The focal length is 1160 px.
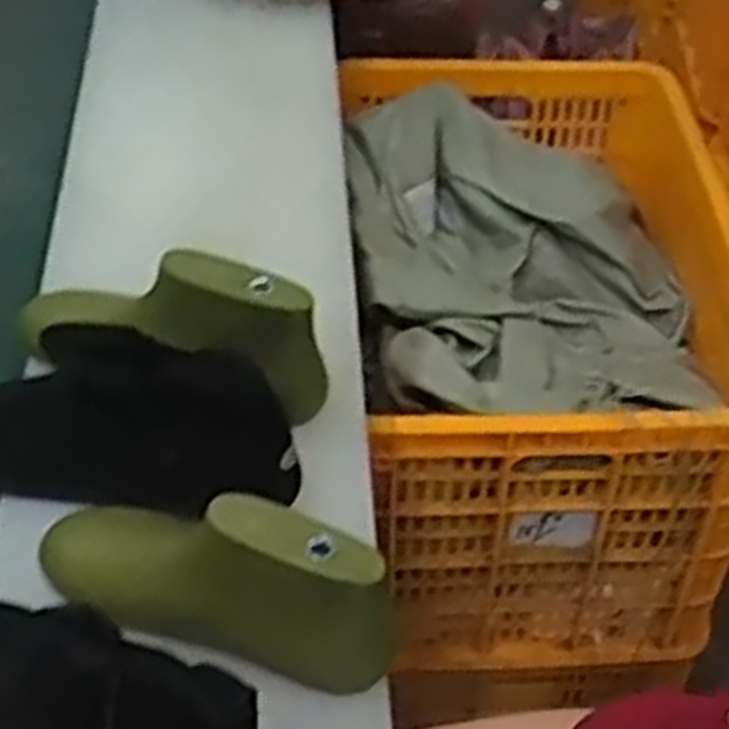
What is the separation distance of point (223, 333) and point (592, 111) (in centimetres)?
81.7

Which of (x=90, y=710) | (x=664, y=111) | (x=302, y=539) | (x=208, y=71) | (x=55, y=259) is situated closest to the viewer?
(x=90, y=710)

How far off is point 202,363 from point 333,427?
0.586 ft

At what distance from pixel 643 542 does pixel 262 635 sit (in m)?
0.57

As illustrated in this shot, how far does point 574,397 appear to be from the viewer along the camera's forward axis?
3.376 feet

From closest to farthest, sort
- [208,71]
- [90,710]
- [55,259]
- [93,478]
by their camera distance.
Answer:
1. [90,710]
2. [93,478]
3. [55,259]
4. [208,71]

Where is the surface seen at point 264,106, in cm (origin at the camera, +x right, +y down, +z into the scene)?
(-8.8, -23.0, 106.5)

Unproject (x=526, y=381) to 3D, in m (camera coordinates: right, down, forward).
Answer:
(0.149, 0.016, 1.054)

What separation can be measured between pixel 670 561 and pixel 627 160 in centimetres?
55.2

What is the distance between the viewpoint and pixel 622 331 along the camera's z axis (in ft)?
3.98

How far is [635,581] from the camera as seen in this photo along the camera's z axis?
114.6 cm

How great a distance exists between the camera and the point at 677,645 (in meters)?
1.23

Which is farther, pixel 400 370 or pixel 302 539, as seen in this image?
pixel 400 370

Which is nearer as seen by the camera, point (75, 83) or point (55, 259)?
point (55, 259)

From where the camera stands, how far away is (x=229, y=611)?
63.1cm

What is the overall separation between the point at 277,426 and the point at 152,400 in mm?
92

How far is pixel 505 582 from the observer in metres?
1.13

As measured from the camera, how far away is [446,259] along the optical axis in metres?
1.21

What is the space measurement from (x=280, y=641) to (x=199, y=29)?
73.5cm

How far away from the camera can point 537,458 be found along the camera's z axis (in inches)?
39.08

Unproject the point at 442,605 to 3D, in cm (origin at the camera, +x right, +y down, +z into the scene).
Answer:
(7.8, 24.3, 115.1)

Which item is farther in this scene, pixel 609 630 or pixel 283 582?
pixel 609 630

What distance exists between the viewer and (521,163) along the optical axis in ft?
4.44
